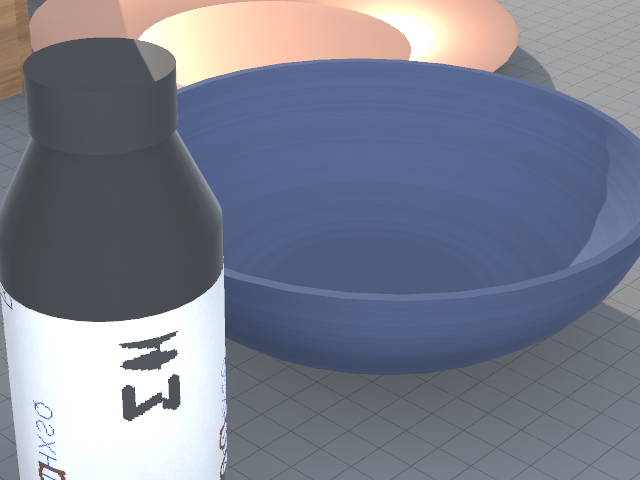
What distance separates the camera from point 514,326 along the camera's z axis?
1.112ft

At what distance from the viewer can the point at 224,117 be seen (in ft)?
1.472

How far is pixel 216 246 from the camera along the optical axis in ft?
0.944

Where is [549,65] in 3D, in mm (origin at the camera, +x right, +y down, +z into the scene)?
(97, -74, 590)

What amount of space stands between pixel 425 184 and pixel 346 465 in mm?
137

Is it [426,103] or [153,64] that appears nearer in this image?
[153,64]

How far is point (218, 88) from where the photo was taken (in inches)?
17.53

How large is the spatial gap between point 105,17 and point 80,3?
16 mm

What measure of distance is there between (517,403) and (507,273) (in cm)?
6.2

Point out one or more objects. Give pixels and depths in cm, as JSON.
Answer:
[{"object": "bowl", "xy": [409, 210], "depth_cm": 45.3}]

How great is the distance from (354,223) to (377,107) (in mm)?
43

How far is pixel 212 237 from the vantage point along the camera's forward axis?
0.284 metres

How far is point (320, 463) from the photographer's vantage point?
345 millimetres

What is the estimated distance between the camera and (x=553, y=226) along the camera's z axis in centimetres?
42.7

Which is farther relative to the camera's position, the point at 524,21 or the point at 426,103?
the point at 524,21

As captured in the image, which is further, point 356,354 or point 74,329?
point 356,354

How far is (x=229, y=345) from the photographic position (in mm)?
392

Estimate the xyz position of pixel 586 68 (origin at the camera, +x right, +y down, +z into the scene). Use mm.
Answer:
(112, -72, 587)
